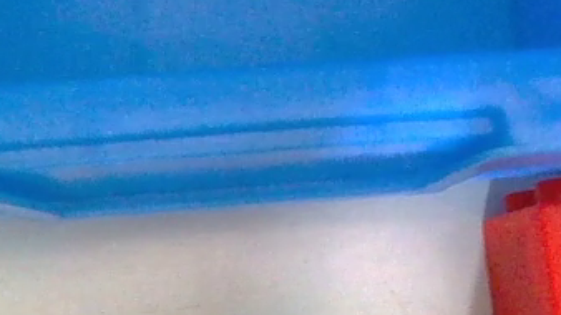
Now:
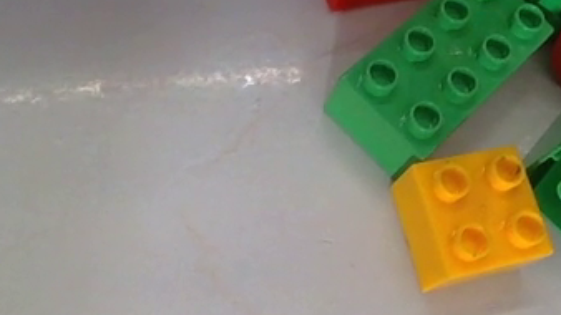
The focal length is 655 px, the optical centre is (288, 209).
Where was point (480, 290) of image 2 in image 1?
out of view
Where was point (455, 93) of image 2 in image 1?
out of view
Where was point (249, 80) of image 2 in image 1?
out of view
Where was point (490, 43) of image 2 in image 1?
out of view
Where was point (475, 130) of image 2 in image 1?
out of view
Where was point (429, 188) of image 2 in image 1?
out of view
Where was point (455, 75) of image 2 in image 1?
out of view
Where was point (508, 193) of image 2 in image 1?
out of view
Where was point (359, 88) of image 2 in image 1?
out of view
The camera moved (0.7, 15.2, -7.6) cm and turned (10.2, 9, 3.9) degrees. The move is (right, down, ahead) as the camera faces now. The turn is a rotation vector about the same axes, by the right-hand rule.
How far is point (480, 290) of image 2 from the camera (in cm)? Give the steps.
Match in image 1: out of view, so can't triangulate
Estimated depth ≈ 18.3 cm
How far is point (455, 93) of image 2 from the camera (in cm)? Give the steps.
Match in image 1: out of view, so can't triangulate
Estimated depth ≈ 17.3 cm
